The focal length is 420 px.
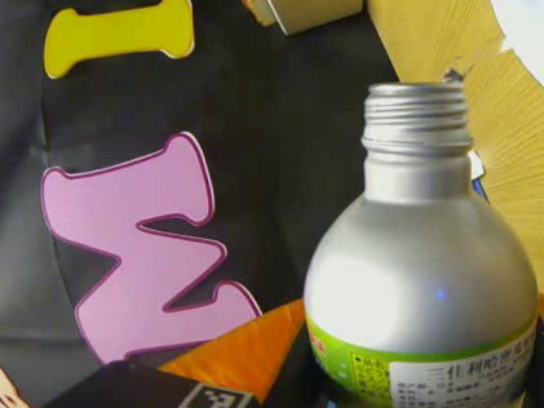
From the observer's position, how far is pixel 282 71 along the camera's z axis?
2.156 ft

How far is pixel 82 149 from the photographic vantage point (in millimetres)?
645

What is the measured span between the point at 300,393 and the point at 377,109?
86 millimetres

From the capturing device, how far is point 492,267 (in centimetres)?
8.1

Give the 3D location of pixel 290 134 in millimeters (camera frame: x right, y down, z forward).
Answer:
(27, -120, 632)

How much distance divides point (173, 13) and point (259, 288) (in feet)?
1.852

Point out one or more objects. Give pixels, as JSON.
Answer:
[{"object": "water bottle", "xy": [419, 296]}]

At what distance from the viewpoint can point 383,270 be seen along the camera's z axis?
0.086 m

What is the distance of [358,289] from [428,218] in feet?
0.078

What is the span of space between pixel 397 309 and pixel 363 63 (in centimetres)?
65.0

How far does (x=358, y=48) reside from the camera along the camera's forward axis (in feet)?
2.152

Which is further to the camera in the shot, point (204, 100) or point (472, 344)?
point (204, 100)

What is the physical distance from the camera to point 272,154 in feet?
2.056

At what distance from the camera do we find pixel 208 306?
1.881 feet

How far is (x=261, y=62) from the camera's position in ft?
2.174

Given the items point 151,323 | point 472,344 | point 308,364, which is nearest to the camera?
point 472,344

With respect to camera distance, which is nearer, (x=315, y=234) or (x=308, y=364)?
(x=308, y=364)

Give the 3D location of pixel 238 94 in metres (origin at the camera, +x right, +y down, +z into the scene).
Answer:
(-0.060, -0.194, 0.650)
